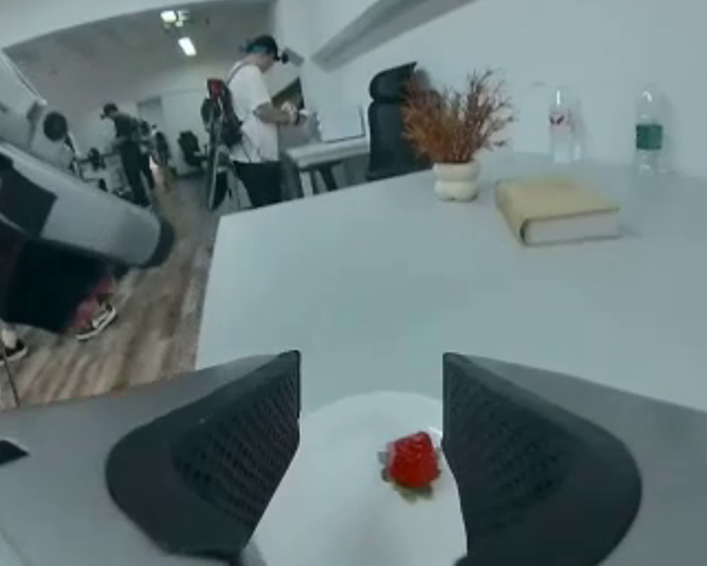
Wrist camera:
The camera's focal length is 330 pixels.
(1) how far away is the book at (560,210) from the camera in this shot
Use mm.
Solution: 419
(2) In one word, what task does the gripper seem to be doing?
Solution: Grasping
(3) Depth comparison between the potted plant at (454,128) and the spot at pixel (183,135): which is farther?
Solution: spot at pixel (183,135)
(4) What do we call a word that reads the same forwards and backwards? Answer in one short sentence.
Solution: It is called a palindrome.
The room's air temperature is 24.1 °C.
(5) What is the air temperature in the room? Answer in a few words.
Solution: 24.1 °C
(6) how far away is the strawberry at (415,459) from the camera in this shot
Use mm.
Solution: 193
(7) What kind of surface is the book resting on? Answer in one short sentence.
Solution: The book is resting on a pale tabletop.
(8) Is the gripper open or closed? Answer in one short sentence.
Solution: The gripper is open.
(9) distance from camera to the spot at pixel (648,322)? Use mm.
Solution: 258
